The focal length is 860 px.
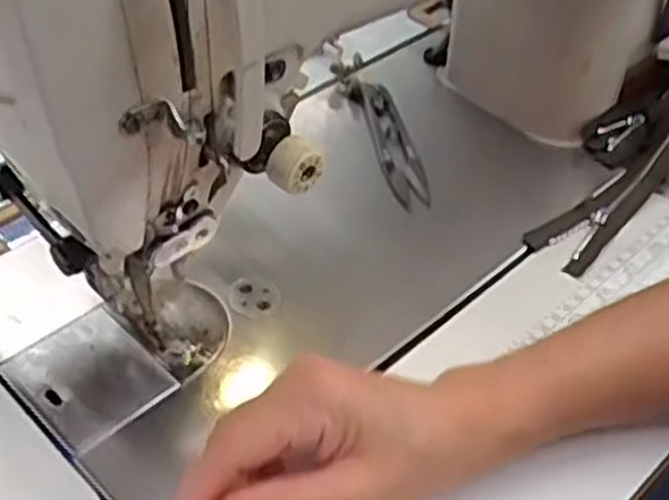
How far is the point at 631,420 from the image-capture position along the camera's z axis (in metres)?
0.381

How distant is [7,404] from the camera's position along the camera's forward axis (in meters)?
0.384

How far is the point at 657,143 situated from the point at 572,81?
0.067 metres

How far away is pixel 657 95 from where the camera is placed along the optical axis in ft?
1.773

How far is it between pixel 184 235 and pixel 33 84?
0.109 metres

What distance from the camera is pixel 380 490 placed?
317 millimetres

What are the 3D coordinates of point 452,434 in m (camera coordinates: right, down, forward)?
(0.046, 0.072, 0.334)

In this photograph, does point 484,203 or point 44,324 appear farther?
point 484,203

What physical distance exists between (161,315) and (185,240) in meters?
0.079

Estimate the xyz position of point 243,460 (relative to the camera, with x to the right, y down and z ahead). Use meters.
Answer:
(-0.033, 0.076, 0.309)

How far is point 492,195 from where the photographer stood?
53.4cm

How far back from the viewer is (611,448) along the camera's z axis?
38.4cm

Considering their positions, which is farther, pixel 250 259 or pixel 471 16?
pixel 471 16

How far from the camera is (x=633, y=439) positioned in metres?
0.387

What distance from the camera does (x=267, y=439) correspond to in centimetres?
30.6

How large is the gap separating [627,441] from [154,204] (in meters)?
0.234

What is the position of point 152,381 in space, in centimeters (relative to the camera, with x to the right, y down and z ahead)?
(-8.3, 6.0, 39.7)

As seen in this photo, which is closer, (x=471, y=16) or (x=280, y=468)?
(x=280, y=468)

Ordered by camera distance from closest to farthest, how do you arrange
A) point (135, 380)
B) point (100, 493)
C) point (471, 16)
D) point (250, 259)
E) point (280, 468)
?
1. point (280, 468)
2. point (100, 493)
3. point (135, 380)
4. point (250, 259)
5. point (471, 16)

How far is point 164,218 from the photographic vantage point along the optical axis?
34.0 cm

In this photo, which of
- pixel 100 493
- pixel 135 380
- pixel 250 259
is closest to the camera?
pixel 100 493

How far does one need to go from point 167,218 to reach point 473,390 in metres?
0.143

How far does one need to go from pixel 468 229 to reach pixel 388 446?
0.245 metres
